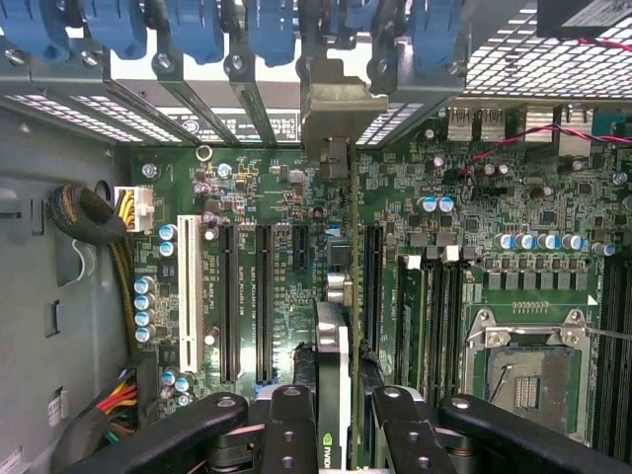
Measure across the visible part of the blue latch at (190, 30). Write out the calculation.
True span ≈ 1.2 cm
Edge pixels: (172, 34), (220, 26)
Apparent span = √((220 - 172)² + (34 - 26)²) = 49 px
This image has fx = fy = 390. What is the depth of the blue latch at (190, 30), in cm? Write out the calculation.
Distance from the camera = focal length · true span / apparent span = 390 · 1.2 / 49 = 9.6 cm
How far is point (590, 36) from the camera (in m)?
0.094
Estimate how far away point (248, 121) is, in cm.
16.2
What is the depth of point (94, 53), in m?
0.106
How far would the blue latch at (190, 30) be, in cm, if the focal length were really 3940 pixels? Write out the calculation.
Distance from the camera = focal length · true span / apparent span = 3940 · 1.2 / 49 = 96.5 cm
